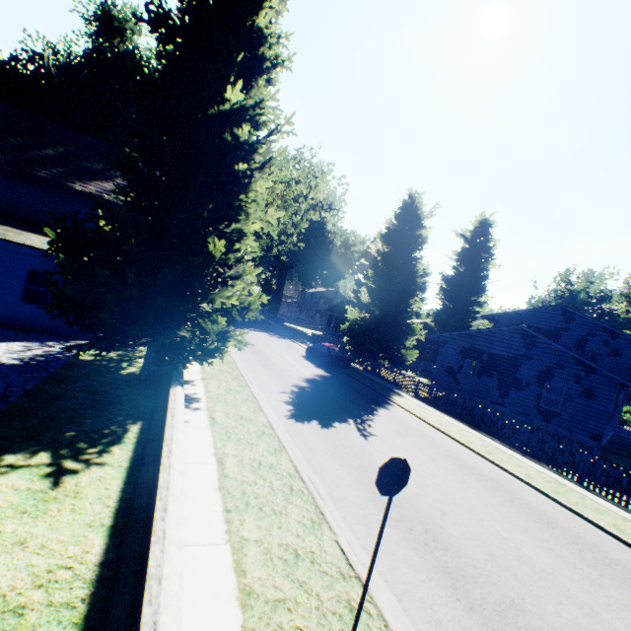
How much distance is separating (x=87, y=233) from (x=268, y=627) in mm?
10089

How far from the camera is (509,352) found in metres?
21.5

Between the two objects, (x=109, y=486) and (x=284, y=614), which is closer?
(x=284, y=614)

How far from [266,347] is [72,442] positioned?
64.0 ft

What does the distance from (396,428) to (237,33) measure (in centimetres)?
1558

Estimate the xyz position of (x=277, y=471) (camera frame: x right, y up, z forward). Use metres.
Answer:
(-0.88, -3.63, 7.33)

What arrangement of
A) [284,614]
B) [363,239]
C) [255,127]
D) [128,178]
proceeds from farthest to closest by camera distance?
1. [363,239]
2. [255,127]
3. [128,178]
4. [284,614]

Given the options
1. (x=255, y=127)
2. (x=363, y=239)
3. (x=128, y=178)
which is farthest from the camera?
(x=363, y=239)

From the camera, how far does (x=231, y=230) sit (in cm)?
1177

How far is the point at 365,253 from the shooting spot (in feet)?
174

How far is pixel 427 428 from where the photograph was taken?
14.9 meters

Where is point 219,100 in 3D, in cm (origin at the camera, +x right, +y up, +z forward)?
(-269, 603, 884)

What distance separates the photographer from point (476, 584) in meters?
5.61

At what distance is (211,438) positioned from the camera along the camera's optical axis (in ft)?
26.5

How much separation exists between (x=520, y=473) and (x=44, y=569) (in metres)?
13.8

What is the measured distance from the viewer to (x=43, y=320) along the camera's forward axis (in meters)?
13.6

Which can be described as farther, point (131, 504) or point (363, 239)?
point (363, 239)

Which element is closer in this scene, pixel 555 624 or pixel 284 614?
pixel 284 614

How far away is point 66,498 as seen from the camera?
5.04 metres

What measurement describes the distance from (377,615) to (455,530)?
362 centimetres

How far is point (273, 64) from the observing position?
11.5 metres

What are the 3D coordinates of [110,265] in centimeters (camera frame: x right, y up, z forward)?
(-574, 140, 885)

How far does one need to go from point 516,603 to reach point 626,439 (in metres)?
27.6
